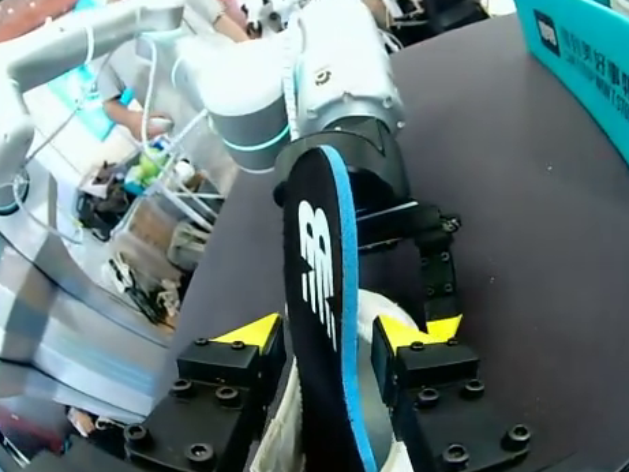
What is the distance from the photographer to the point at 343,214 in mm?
94

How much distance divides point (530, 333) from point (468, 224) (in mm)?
117

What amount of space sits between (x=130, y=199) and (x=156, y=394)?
73.50 inches

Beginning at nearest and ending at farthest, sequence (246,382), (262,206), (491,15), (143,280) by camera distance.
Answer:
(246,382) → (262,206) → (491,15) → (143,280)

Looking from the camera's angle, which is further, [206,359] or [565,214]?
[565,214]

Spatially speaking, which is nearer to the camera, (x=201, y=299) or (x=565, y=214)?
(x=565, y=214)

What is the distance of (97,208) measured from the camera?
1.792 meters

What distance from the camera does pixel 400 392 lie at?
0.077 metres

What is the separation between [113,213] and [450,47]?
2273 mm

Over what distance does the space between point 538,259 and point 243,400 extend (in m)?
0.224

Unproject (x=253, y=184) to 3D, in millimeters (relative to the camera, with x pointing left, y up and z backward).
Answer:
(123, 101, -559)

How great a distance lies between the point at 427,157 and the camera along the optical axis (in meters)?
0.314

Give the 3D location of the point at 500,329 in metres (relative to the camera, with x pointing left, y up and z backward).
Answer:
(-0.135, -0.072, -0.172)

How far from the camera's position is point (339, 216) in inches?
3.74

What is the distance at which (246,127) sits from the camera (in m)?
0.293

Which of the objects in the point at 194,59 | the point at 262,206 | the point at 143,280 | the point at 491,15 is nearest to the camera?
the point at 194,59

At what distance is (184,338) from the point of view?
40.3cm

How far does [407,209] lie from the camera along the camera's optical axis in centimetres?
18.0

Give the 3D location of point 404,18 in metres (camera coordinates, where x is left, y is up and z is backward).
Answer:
(-0.474, 1.159, -1.158)

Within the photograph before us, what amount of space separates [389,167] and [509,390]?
0.178 meters

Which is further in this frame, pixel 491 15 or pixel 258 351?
pixel 491 15

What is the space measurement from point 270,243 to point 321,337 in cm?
30.3

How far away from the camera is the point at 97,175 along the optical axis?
5.926 feet
